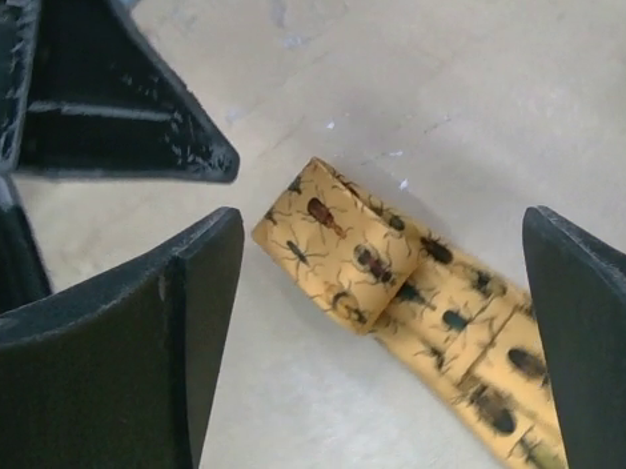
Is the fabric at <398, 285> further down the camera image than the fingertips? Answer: yes
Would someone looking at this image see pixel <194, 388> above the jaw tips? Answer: no
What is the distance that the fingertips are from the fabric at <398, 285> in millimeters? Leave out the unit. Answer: 132
